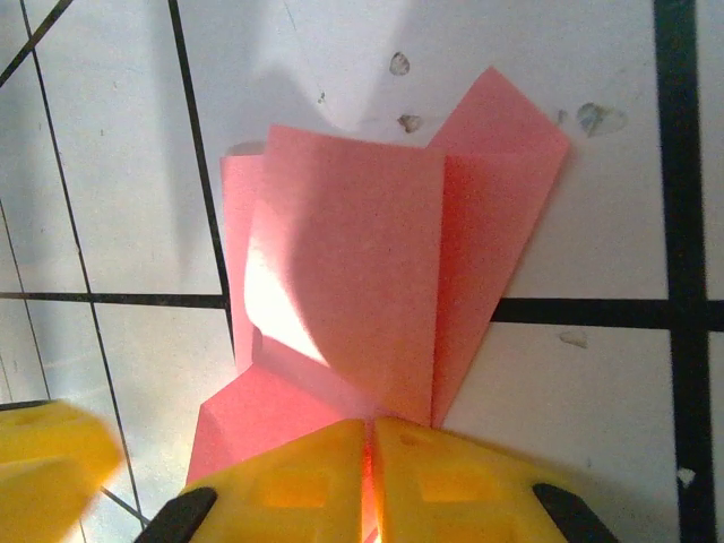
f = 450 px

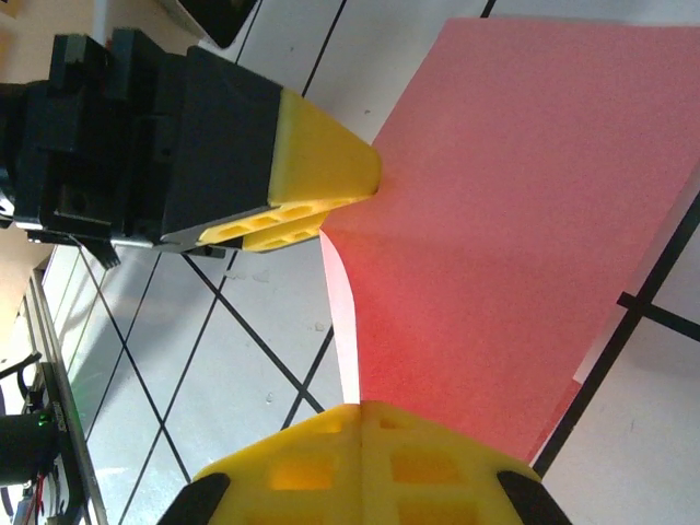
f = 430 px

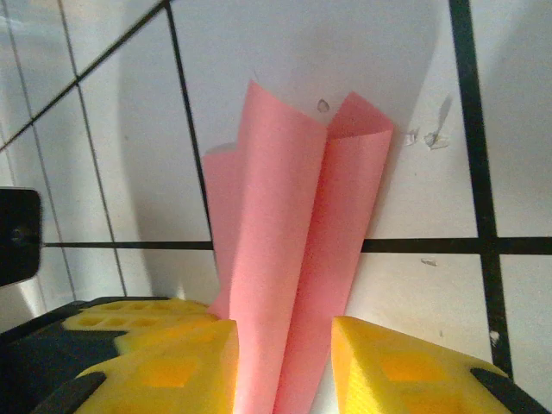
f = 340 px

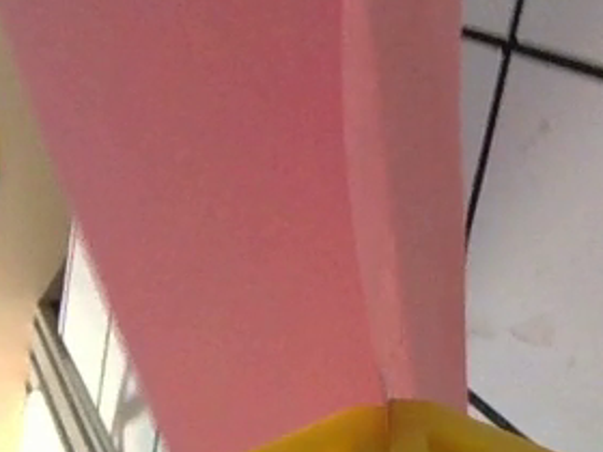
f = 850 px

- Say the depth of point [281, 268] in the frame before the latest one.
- 0.103 metres.
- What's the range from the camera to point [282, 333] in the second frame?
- 0.222 metres.
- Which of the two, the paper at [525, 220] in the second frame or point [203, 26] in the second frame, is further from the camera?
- Point [203, 26] in the second frame.
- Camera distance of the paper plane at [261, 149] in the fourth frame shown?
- 0.131 metres.
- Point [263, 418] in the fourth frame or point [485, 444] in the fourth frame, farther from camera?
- Point [263, 418] in the fourth frame.
